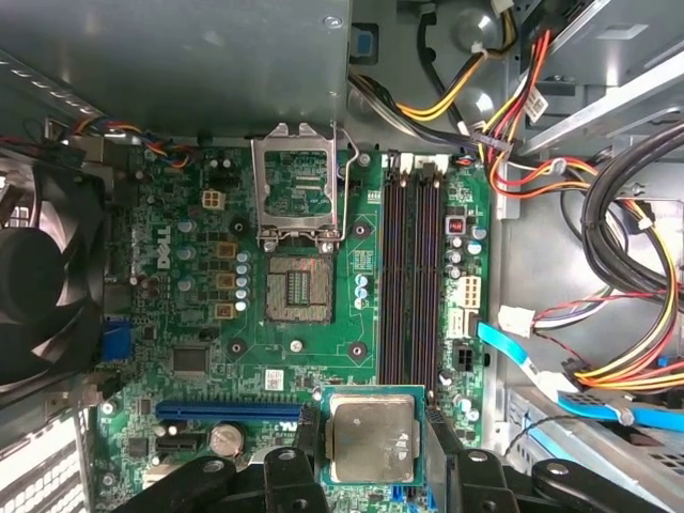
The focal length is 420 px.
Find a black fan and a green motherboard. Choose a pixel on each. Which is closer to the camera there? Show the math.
Black fan: at (37, 290), depth ≈ 16.6 cm
Green motherboard: at (193, 322), depth ≈ 26.1 cm
Comparison: 16.6 < 26.1
Closer to the camera: black fan
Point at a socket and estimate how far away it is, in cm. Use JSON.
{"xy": [297, 290], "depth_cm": 25.9}
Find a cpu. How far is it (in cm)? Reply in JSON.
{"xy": [373, 436], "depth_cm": 15.2}
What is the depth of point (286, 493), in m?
0.089
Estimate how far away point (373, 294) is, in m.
0.262
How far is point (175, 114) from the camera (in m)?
0.225
